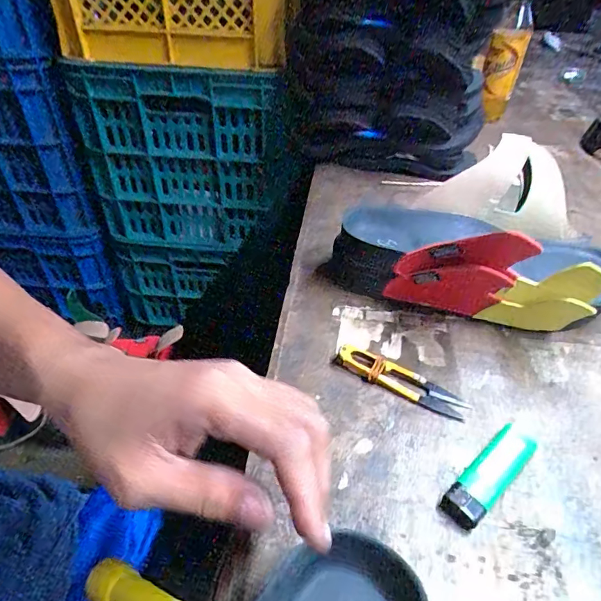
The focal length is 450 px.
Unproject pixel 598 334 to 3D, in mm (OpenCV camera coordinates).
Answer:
(256, 29, 385)

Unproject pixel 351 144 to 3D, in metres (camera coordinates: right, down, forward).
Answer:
(0.071, -0.216, 0.621)

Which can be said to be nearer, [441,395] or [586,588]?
[586,588]

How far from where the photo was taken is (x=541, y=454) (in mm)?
302

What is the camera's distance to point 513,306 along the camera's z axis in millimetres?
370

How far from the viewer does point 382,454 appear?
0.30 meters

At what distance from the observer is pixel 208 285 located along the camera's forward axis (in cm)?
88.0

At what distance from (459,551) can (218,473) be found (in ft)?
0.50

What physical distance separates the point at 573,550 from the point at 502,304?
0.18m

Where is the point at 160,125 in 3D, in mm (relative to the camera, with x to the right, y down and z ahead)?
(-210, -263, 675)

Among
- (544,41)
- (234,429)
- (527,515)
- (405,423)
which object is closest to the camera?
(234,429)

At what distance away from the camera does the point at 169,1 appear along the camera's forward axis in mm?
566

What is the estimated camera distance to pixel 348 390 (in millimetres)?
337

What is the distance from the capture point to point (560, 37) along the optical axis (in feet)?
2.85

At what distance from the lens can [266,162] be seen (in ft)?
2.37

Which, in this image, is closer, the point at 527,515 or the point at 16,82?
the point at 527,515

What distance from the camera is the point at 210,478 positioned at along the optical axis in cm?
19.6

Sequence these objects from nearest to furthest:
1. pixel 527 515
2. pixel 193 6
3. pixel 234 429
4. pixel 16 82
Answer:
pixel 234 429 → pixel 527 515 → pixel 193 6 → pixel 16 82

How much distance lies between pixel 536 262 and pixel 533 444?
194 mm

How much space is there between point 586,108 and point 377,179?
1.591 ft

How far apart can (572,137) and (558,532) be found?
0.67 metres

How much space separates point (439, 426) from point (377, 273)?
0.14 meters

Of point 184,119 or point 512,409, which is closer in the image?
point 512,409
